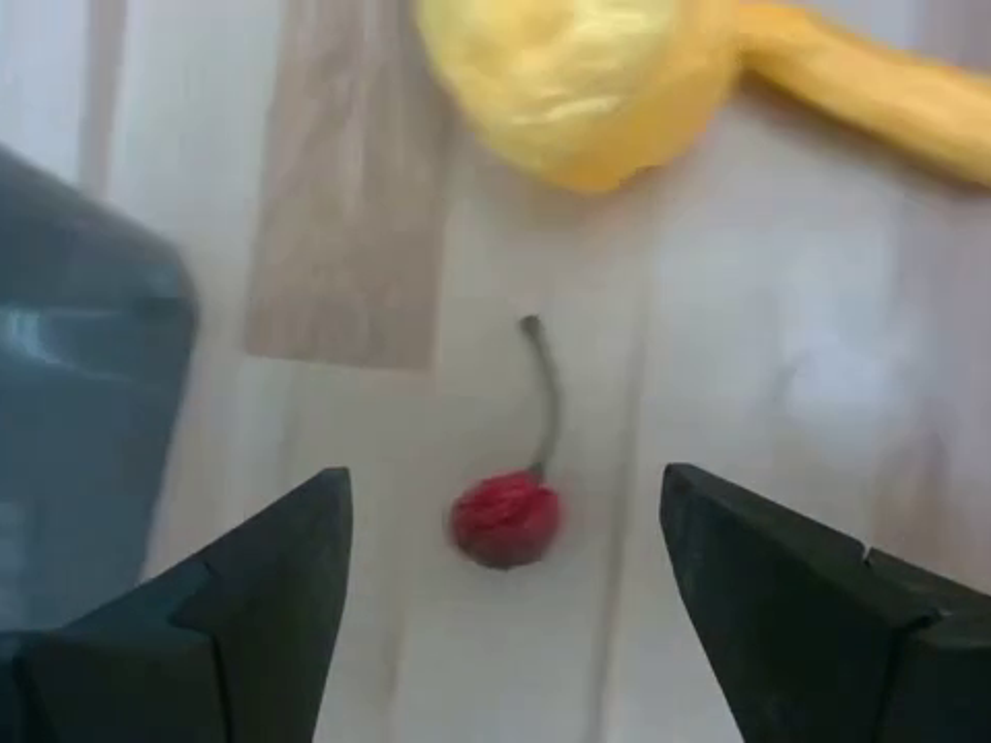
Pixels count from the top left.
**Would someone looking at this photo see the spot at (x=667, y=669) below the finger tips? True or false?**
True.

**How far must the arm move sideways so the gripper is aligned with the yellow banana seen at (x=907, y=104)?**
7 centimetres right, more or less.

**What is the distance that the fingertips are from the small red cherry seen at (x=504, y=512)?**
My estimate: 2 centimetres.

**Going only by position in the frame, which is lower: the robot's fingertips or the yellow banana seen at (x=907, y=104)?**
The robot's fingertips are lower in the frame.

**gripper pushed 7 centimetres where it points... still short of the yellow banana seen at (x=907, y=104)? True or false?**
false

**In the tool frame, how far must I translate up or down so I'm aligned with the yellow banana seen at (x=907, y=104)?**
It's 6 centimetres up.

